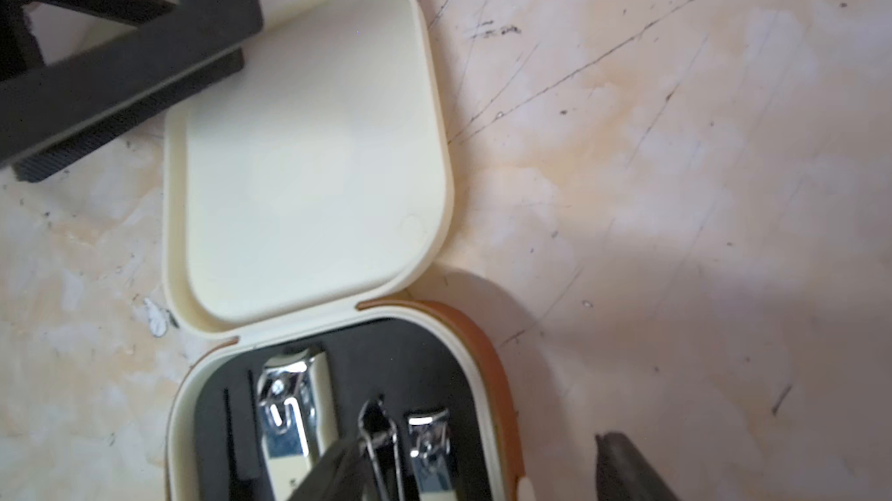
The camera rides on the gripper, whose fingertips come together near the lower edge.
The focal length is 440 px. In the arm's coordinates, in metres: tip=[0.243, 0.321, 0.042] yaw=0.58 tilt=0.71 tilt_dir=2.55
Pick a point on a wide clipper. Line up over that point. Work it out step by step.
Wide clipper: at (293, 417)
Going straight down, the gripper lands at: (498, 449)
Offset right in the picture ≈ -0.061 m
Offset up in the picture ≈ 0.004 m
Picture right, in the arm's axes = (cos(yaw), sin(yaw)) = (cos(0.58), sin(0.58)) = (0.836, 0.548)
Picture up, in the arm's axes = (-sin(yaw), cos(yaw)) = (-0.548, 0.836)
Move = offset right × picture right + offset up × picture up = -0.061 × (0.836, 0.548) + 0.004 × (-0.548, 0.836) = (-0.053, -0.030) m
Target = tip + move = (0.243, 0.321) + (-0.053, -0.030) = (0.190, 0.291) m
Distance to move = √((-0.053)² + (-0.030)²) = 0.061 m
Already lined up (within 0.02 m)? 0.061 ≥ 0.02, so no
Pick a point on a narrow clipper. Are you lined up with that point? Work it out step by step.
Narrow clipper: at (436, 465)
Going straight down, the gripper lands at: (498, 449)
Offset right in the picture ≈ -0.017 m
Offset up in the picture ≈ -0.006 m
Picture right, in the arm's axes = (cos(yaw), sin(yaw)) = (cos(0.58), sin(0.58)) = (0.836, 0.548)
Picture up, in the arm's axes = (-sin(yaw), cos(yaw)) = (-0.548, 0.836)
Move = offset right × picture right + offset up × picture up = -0.017 × (0.836, 0.548) + (-0.006) × (-0.548, 0.836) = (-0.011, -0.014) m
Target = tip + move = (0.243, 0.321) + (-0.011, -0.014) = (0.232, 0.307) m
Distance to move = √((-0.011)² + (-0.014)²) = 0.018 m
Lined up (within 0.02 m)? 0.018 < 0.02, so yes
